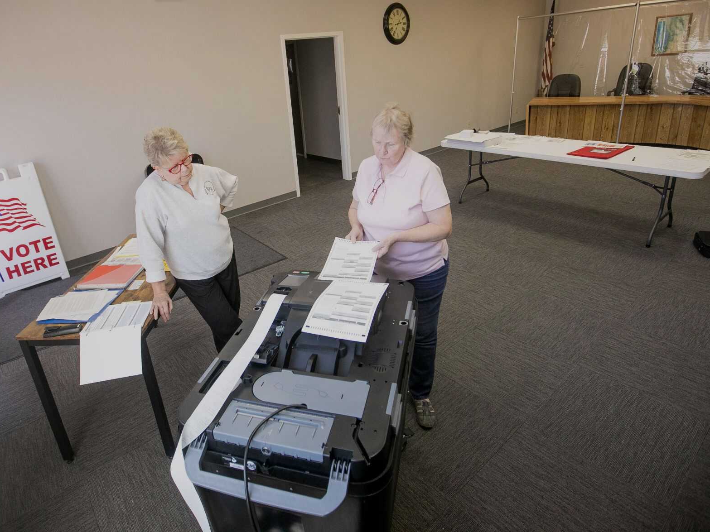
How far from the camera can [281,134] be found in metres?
5.00

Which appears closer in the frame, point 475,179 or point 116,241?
point 116,241

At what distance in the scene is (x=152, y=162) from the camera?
1681 mm

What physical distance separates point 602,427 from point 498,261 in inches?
67.7

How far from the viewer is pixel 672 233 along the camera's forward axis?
3.74 meters

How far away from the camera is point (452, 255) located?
363 cm

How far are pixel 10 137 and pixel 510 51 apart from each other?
727cm

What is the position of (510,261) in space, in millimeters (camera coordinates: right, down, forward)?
(1240, -37, 3494)

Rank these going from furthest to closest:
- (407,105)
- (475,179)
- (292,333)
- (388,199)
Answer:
1. (407,105)
2. (475,179)
3. (388,199)
4. (292,333)

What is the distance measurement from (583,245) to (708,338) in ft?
4.42

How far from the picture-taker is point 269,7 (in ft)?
14.8

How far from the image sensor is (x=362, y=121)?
228 inches

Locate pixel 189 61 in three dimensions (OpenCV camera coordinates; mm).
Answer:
(-1524, -1888, 4124)

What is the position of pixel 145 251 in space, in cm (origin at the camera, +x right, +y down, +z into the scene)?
(-80, -6, 170)

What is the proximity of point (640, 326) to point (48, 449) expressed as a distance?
3.21 m

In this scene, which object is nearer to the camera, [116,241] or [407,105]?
[116,241]

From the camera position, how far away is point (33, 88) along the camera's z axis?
3.42 m

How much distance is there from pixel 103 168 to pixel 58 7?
1.21m

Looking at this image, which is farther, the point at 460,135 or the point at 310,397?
the point at 460,135

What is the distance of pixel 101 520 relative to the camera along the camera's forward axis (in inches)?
68.3

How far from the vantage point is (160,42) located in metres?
3.92

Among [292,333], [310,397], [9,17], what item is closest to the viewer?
[310,397]

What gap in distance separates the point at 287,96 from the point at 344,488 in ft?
15.6
